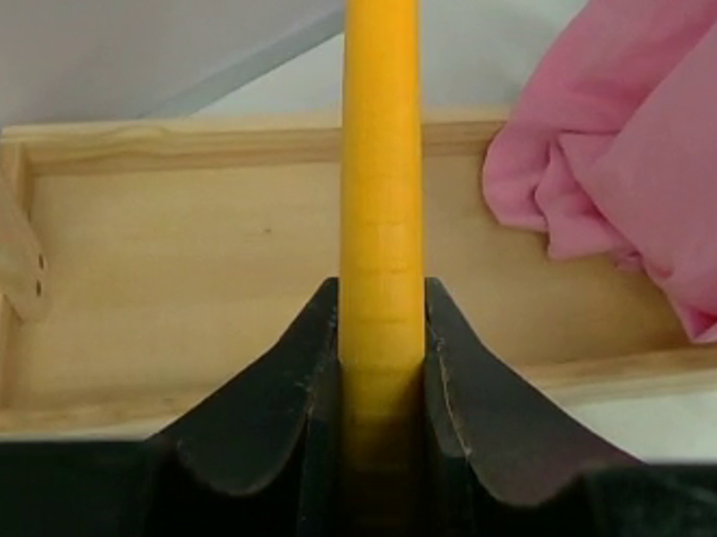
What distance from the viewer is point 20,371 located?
59.1 cm

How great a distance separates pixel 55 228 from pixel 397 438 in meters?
0.601

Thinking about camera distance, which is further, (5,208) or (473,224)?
(473,224)

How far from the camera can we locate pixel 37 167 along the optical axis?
65.8 centimetres

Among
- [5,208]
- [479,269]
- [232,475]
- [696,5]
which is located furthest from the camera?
[479,269]

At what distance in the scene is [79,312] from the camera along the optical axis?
0.619 meters

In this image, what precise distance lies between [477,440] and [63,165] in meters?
0.634

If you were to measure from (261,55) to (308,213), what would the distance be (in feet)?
0.597

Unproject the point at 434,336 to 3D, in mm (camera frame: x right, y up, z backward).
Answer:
(10, -9, -118)

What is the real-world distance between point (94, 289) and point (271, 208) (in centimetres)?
14.7

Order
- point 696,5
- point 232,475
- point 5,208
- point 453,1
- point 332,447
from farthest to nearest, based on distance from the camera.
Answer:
point 453,1
point 696,5
point 5,208
point 332,447
point 232,475

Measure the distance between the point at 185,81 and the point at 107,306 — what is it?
0.223 m

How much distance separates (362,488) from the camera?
0.321 ft

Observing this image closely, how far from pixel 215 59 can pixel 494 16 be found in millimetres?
276

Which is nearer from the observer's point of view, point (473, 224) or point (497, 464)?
point (497, 464)

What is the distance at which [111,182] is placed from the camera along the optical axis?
2.206 feet

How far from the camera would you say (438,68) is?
2.525 feet

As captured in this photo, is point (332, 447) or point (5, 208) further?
point (5, 208)

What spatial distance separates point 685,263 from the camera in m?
0.573

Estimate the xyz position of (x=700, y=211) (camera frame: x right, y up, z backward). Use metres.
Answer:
(0.222, 0.037, -0.543)

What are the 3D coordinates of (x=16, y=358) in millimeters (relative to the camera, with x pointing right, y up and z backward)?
(-234, -61, -591)

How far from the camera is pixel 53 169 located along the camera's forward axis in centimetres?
66.5

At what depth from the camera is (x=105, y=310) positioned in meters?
0.622
